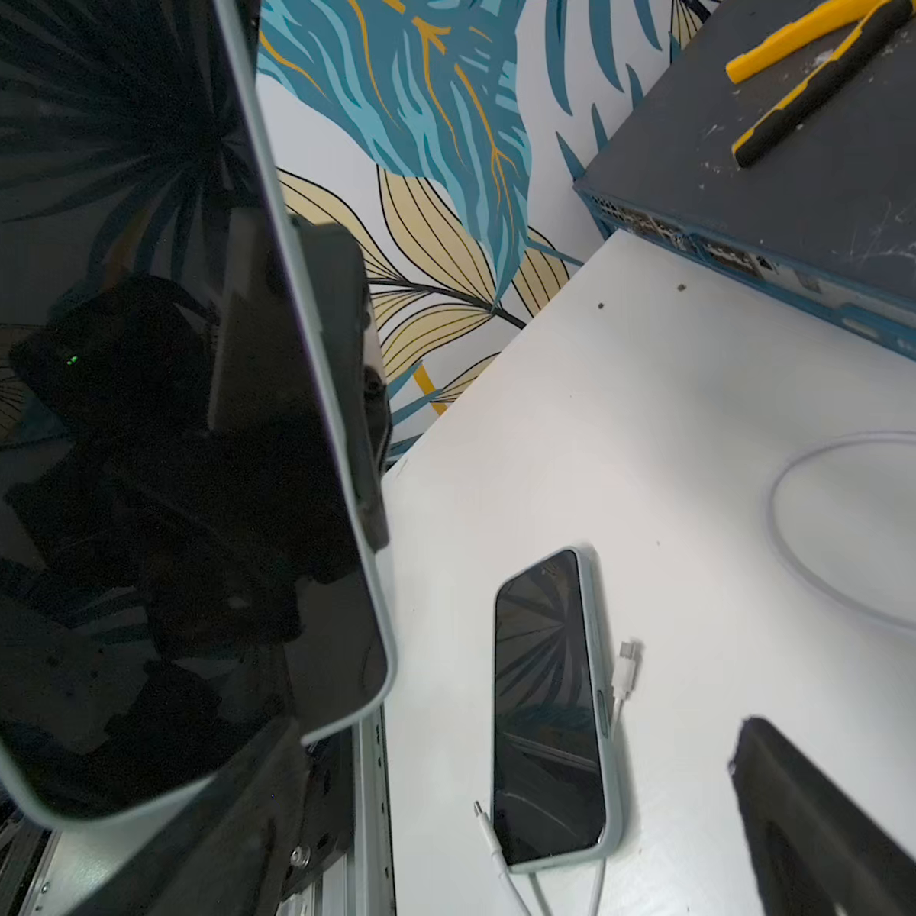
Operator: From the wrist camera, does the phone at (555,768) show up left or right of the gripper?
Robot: right
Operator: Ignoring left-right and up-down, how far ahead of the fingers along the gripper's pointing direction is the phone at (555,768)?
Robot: About 3.9 inches, forward only.
